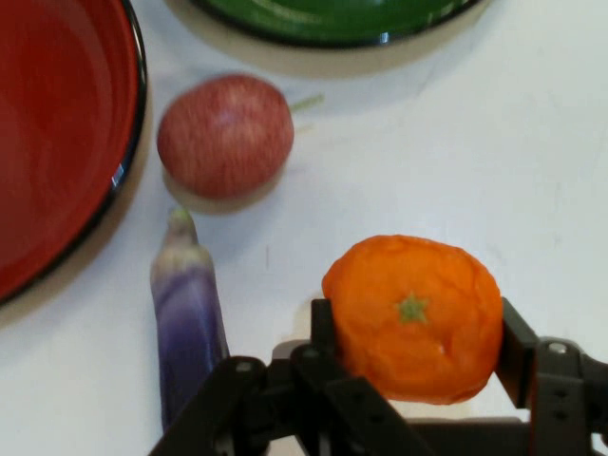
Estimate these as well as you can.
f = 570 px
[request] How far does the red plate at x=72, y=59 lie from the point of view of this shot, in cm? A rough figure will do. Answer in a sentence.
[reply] The depth of the red plate at x=72, y=59 is 32 cm.
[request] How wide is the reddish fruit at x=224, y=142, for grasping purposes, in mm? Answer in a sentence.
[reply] A gripper closing on the reddish fruit at x=224, y=142 needs an opening of about 65 mm.
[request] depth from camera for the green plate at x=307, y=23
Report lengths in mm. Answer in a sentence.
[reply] In camera coordinates, the green plate at x=307, y=23 has a depth of 318 mm.
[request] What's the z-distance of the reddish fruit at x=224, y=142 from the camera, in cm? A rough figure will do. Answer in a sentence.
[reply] Looking through the camera, the reddish fruit at x=224, y=142 is about 26 cm away.
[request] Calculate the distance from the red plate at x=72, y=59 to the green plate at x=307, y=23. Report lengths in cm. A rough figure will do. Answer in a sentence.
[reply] The vector from the red plate at x=72, y=59 to the green plate at x=307, y=23 has a length of 13 cm.
